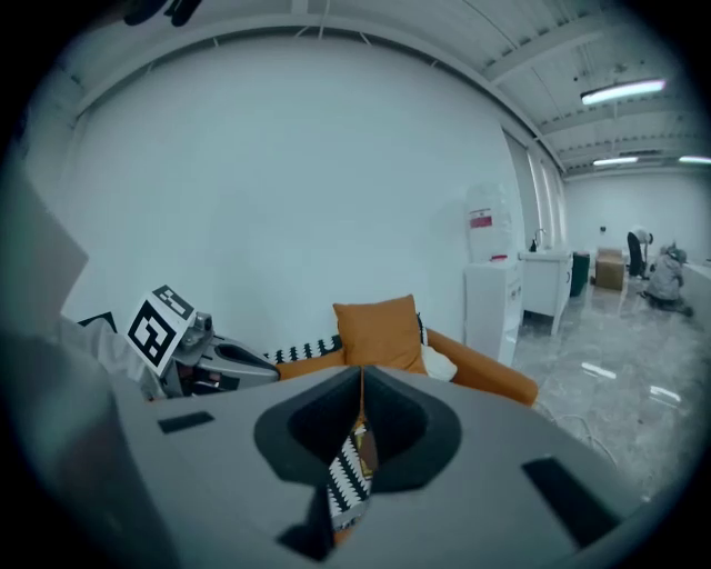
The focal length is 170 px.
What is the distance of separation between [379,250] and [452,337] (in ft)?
2.791

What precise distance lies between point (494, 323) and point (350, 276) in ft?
3.105

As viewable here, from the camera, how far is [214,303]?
1.993ft

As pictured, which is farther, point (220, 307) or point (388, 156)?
point (388, 156)

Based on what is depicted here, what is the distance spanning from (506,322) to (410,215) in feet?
2.898

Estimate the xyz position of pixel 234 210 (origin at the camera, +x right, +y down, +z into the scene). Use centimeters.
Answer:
(-54.8, -31.4, 60.1)

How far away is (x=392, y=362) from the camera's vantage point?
650 millimetres

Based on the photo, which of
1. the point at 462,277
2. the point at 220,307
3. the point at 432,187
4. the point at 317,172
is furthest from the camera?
the point at 462,277

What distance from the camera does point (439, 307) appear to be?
102.2cm

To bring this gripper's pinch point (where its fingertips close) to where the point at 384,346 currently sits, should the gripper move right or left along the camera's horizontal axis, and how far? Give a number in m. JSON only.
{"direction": "right", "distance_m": 0.111}

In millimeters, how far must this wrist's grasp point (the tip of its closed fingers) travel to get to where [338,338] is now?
714

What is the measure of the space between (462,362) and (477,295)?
544mm

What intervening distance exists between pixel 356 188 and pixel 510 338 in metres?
1.357

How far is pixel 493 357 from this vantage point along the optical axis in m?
0.891

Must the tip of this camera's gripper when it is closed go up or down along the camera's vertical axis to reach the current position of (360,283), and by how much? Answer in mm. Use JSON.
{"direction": "up", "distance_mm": 44}

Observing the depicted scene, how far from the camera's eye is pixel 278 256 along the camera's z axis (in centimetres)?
68.9

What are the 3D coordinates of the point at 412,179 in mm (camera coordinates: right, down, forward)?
(307, -600, 866)

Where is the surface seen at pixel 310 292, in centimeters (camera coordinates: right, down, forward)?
(-22.8, 4.9, 75.1)

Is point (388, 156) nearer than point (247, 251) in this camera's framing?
No

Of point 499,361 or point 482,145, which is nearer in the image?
point 499,361

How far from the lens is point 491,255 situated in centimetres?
89.2

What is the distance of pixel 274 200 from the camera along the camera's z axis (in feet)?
2.149

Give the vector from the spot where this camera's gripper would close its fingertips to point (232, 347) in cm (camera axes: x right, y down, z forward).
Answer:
(-18.1, 4.3, 9.7)

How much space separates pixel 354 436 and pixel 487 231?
48.83 inches

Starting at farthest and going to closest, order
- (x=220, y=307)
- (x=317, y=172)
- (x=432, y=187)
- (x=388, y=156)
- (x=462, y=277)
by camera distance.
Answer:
(x=462, y=277)
(x=432, y=187)
(x=388, y=156)
(x=317, y=172)
(x=220, y=307)

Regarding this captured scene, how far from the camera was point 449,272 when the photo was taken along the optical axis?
102.1 cm

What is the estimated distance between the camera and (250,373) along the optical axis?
166 mm
